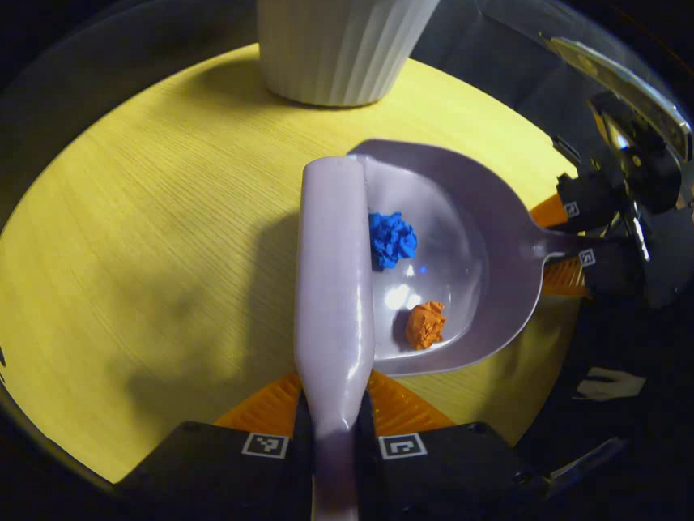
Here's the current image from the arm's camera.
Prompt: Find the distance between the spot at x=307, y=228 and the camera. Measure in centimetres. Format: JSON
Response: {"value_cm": 12.8}

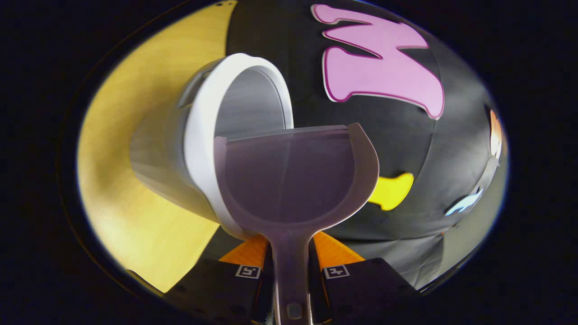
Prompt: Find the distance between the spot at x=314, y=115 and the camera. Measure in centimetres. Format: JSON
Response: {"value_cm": 31.1}

